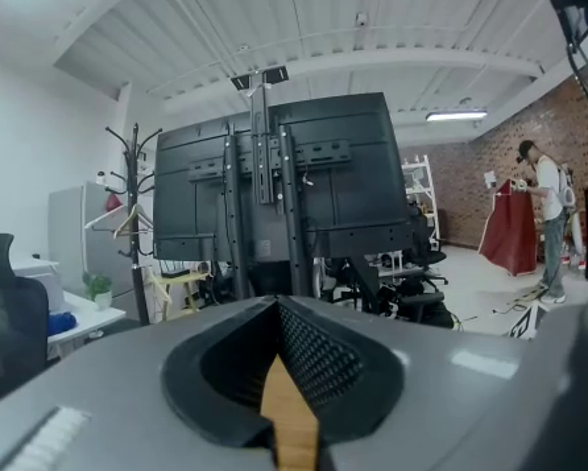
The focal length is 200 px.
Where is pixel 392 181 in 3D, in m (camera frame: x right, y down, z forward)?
(0.369, -0.192, 0.686)

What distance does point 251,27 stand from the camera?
1.136 meters

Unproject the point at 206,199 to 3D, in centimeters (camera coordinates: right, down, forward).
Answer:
(-36.7, -14.3, 77.4)

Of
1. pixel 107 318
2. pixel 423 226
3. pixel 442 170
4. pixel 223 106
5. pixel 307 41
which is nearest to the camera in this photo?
pixel 107 318

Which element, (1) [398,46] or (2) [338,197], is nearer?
(2) [338,197]

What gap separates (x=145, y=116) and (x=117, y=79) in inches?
22.88

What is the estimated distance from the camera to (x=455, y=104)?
2.570 m

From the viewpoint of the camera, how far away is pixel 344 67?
1.619 metres

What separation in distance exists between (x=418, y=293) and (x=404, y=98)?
2938mm

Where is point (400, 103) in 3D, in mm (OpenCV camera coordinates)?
(1802, -2099, 2634)

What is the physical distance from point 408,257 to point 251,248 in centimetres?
253.2

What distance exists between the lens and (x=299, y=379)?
0.100 m

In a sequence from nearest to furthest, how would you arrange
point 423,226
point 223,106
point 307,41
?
point 307,41
point 223,106
point 423,226

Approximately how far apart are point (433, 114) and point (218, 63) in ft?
9.787

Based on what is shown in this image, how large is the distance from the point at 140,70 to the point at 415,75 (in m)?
3.393

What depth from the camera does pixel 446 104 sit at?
2.613 meters

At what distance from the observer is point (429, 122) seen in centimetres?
314.7

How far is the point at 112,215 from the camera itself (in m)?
0.697

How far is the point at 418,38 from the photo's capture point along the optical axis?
1284mm

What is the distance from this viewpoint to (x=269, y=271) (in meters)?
1.242

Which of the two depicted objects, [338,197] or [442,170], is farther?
[442,170]

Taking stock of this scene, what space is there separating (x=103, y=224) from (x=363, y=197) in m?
1.087
